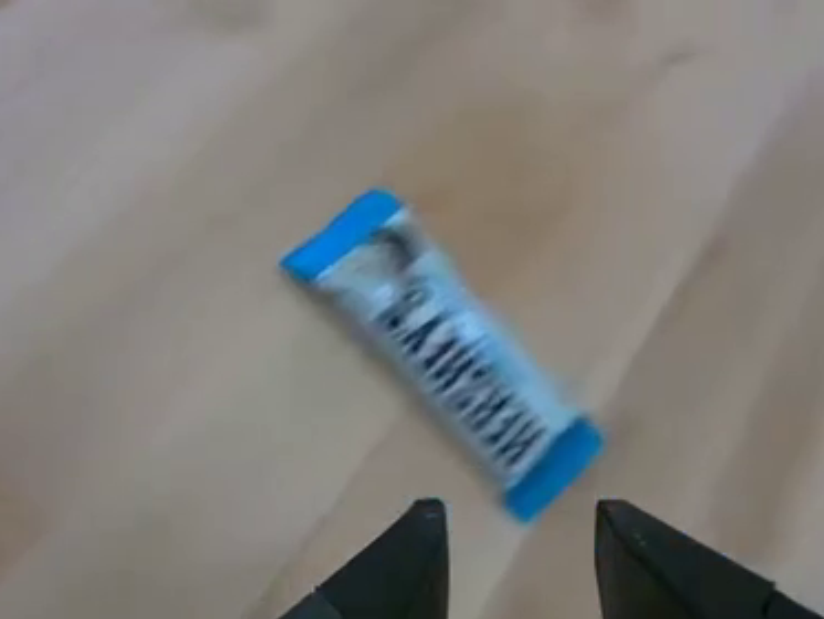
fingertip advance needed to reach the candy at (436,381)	0.073 m
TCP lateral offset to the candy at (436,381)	left: 0.016 m
